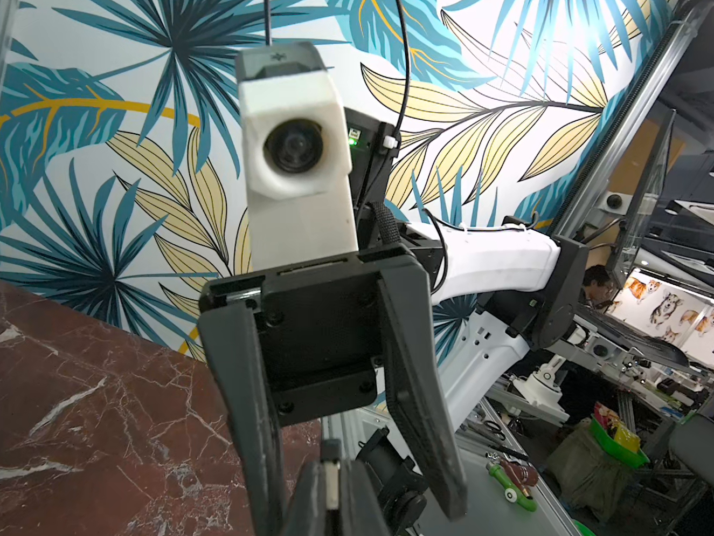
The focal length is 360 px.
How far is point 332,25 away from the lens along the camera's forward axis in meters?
0.60

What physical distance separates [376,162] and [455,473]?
0.597 ft

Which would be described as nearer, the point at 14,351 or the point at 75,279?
the point at 14,351

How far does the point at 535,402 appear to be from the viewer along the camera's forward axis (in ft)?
4.12

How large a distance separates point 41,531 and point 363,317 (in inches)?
15.90

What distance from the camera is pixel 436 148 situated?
0.68 meters

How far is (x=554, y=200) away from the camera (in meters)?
0.75

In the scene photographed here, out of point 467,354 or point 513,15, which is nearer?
point 467,354

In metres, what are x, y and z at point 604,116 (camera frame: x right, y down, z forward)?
(0.462, -0.266, 0.721)

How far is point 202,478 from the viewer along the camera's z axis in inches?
18.01

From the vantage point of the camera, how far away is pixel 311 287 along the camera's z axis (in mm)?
149

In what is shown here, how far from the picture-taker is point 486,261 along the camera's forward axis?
34.3 cm

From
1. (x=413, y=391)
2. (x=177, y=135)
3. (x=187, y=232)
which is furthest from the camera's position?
(x=187, y=232)

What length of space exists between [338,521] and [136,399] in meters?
0.55

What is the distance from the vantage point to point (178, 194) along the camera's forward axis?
638 millimetres

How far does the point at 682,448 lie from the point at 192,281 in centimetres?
248.2

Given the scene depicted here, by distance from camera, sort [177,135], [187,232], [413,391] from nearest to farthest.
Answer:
[413,391]
[177,135]
[187,232]

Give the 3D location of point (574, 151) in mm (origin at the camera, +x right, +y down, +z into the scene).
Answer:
(414, -208, 731)

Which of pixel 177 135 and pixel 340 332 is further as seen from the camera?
pixel 177 135

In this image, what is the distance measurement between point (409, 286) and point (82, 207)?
713 millimetres

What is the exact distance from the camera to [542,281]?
1.319 ft

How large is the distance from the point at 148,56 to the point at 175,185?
0.648 ft

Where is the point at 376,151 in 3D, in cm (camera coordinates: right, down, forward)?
(1.2, -7.1, 23.8)
